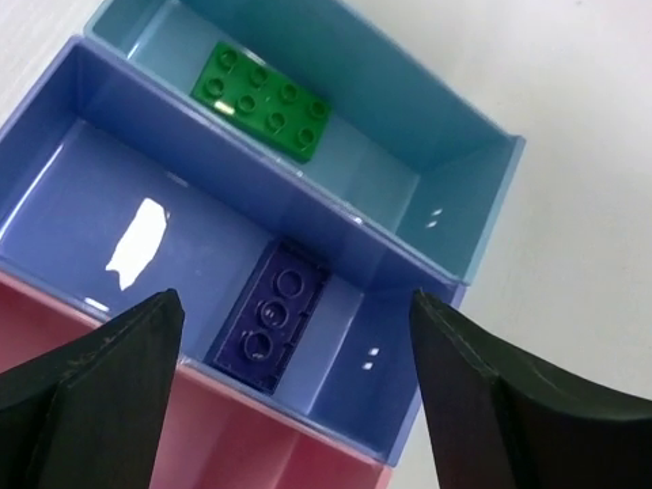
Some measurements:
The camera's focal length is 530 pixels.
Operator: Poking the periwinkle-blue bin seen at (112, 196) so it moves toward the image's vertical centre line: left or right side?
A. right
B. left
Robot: B. left
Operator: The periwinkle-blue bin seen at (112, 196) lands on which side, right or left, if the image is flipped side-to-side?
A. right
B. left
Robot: A. right
